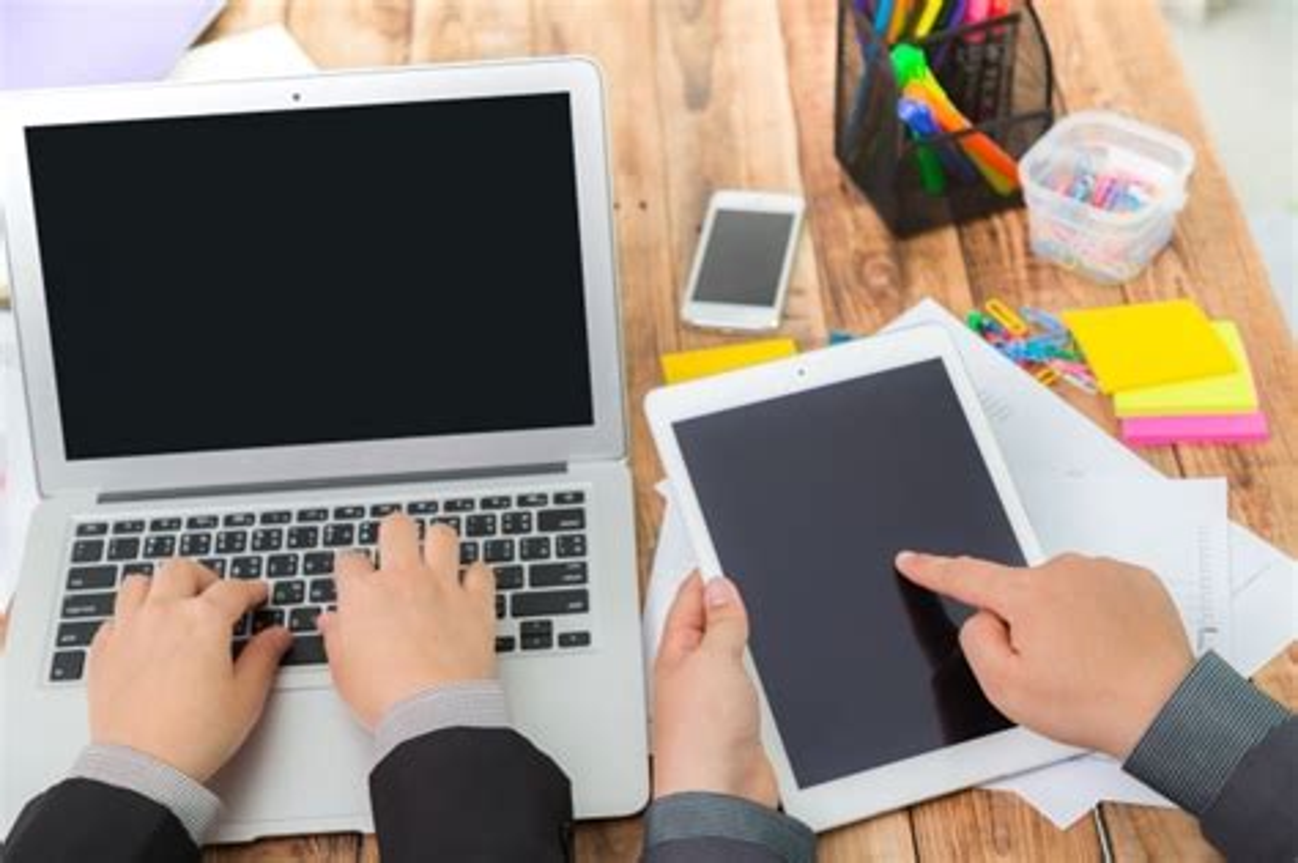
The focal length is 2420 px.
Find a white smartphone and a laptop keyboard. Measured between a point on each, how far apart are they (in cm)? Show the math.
White smartphone: at (743, 261), depth ≈ 141.9 cm
Laptop keyboard: at (308, 565), depth ≈ 127.3 cm
Offset across the image ≈ 29.0 cm
Depth offset = 141.9 - 127.3 = 14.6 cm
Straight-line distance = √(offset across the image² + depth offset²) = √(29.0² + 14.6²) = 32.5 cm
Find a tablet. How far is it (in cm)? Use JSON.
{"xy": [833, 552], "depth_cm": 124.2}
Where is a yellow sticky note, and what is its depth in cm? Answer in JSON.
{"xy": [1148, 343], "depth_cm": 136.0}
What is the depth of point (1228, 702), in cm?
118.0
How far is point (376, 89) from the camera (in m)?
1.244
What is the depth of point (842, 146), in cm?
146.6
